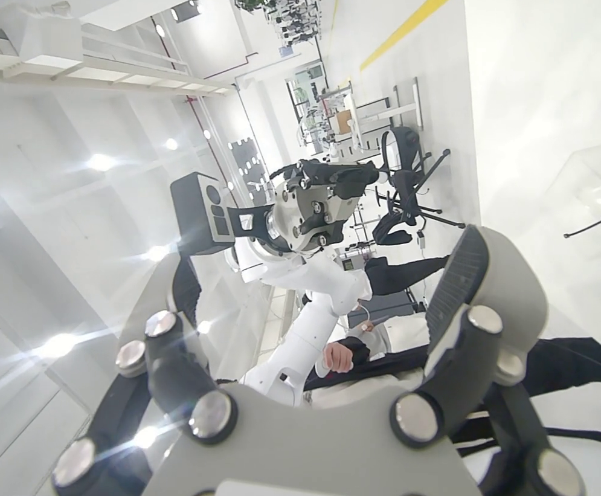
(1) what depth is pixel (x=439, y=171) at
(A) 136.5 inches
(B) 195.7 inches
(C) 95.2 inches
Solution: C
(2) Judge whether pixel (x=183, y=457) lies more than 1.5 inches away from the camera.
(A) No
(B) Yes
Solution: B
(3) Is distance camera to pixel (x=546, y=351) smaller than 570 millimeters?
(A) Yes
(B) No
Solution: B
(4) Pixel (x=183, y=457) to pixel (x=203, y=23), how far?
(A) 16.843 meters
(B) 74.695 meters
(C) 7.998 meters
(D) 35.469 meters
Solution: C
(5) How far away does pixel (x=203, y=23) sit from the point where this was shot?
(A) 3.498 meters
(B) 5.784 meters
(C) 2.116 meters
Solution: B
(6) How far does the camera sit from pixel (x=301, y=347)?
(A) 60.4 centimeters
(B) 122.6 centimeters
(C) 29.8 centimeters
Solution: A
